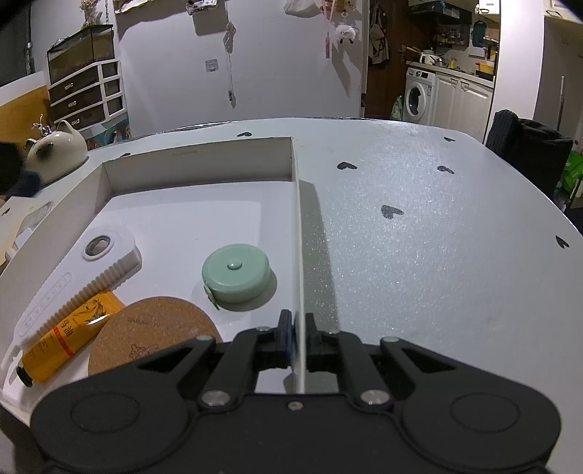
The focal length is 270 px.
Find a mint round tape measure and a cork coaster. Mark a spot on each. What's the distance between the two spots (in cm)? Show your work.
Mint round tape measure: pixel (236, 272), depth ≈ 19.1 cm
Cork coaster: pixel (152, 334), depth ≈ 15.5 cm
Offset across the image ≈ 6.6 cm
Depth offset = 19.1 − 15.5 = 3.6 cm
Distance = √(offset across the image² + depth offset²) = √(6.6² + 3.6²) = 7.5 cm
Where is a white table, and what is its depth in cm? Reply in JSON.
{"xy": [419, 226], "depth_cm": 25.8}
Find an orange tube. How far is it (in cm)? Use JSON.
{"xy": [71, 334], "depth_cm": 14.2}
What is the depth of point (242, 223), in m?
0.26
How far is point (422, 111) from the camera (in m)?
2.33
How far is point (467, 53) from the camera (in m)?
1.86
